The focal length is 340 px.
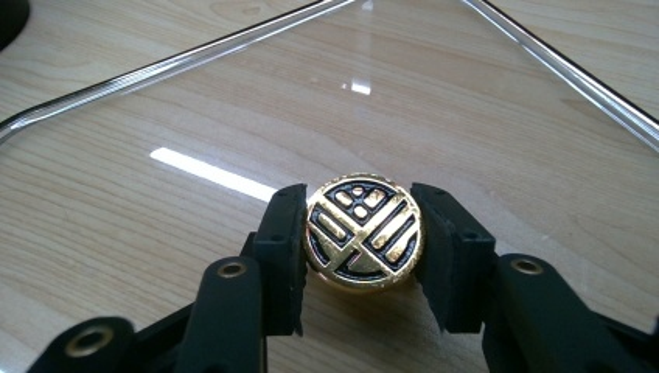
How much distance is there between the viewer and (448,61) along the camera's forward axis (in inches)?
6.25

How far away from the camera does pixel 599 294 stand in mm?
108

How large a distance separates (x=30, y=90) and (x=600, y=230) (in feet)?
0.81

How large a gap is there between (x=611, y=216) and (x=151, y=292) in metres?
0.16

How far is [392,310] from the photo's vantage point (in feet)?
0.35

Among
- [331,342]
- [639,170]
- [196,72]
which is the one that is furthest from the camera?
[196,72]

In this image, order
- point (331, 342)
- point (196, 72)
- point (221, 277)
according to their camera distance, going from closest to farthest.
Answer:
point (221, 277)
point (331, 342)
point (196, 72)

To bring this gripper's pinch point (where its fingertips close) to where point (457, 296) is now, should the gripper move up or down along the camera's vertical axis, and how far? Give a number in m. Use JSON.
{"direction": "down", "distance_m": 0.017}

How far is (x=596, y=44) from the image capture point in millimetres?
162

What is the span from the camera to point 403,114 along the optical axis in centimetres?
14.4

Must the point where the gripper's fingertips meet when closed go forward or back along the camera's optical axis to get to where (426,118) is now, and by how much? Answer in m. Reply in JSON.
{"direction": "forward", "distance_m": 0.030}

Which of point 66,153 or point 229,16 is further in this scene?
point 229,16

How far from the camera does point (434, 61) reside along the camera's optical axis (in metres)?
0.16

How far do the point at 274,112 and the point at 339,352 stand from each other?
0.10m

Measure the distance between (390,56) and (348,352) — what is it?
0.422 feet

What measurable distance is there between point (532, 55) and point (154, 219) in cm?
18.1

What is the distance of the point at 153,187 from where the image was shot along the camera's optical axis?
0.13 m

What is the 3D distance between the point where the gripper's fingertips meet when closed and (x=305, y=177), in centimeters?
2.8

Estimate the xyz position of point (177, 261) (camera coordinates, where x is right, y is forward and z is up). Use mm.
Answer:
(-52, 116, -26)

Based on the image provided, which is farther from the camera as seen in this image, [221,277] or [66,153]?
[66,153]

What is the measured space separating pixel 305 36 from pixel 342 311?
132 mm

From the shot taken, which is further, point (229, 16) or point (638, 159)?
point (229, 16)

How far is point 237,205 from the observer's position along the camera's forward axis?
126 millimetres

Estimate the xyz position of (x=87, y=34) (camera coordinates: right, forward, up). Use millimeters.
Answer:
(-126, 175, 79)

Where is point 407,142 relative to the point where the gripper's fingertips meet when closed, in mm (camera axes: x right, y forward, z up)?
(23, 25, 24)

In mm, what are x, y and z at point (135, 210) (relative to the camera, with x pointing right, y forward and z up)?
(-72, 126, -9)

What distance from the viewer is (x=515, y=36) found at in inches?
6.54
